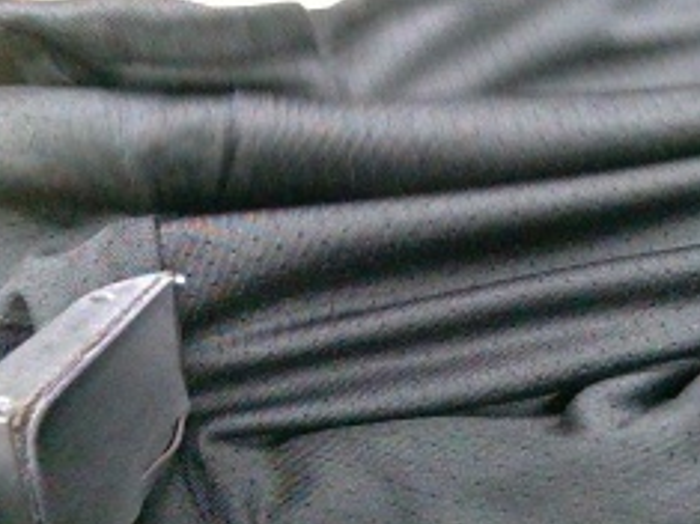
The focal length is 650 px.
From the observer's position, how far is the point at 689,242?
0.340 ft

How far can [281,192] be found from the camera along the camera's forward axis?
0.113 meters

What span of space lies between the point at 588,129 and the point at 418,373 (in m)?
0.050

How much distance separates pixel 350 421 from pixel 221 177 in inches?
1.81

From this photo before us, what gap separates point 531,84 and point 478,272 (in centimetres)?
4.9

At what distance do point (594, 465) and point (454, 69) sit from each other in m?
0.082

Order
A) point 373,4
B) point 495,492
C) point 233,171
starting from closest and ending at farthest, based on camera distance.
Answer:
1. point 495,492
2. point 233,171
3. point 373,4

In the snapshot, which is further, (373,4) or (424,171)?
(373,4)

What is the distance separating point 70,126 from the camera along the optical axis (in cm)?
11.6

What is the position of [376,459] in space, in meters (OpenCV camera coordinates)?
(0.004, 0.030, 0.097)

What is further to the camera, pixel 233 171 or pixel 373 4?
pixel 373 4

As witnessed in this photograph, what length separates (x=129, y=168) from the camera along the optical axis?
0.112m

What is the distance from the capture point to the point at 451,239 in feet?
0.336

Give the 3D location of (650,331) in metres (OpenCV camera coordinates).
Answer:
(0.048, 0.011, 0.098)

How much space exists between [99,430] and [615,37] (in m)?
0.125

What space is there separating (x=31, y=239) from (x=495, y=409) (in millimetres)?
86

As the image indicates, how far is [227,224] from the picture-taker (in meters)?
0.104

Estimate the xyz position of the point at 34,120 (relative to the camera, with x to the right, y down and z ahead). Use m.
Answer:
(-0.054, -0.024, 0.117)

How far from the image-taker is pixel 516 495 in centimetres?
9.1

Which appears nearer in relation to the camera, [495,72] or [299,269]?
[299,269]

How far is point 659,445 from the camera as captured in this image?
0.089 m

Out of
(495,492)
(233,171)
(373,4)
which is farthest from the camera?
(373,4)

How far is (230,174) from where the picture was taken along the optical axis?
0.112 metres
